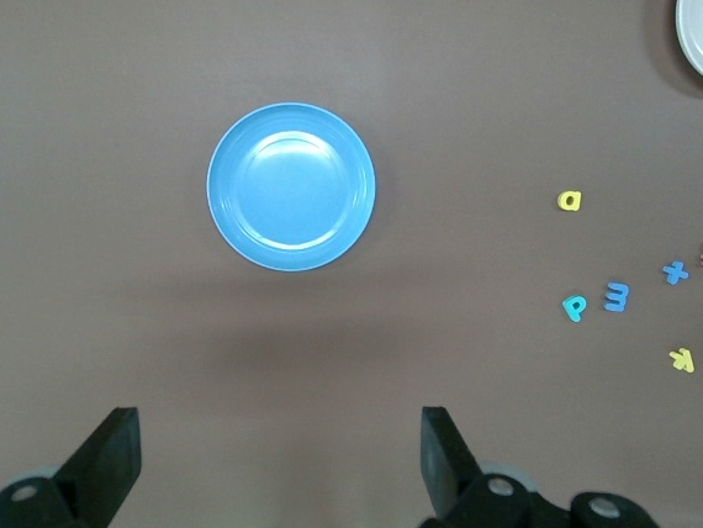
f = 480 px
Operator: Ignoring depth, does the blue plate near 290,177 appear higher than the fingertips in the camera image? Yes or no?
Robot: yes
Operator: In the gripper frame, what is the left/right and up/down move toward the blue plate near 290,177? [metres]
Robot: 0.016 m to the left, then 0.098 m up
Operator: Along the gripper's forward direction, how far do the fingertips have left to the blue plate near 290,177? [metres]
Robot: 0.421 m
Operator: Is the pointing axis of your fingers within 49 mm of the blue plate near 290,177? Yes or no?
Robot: no
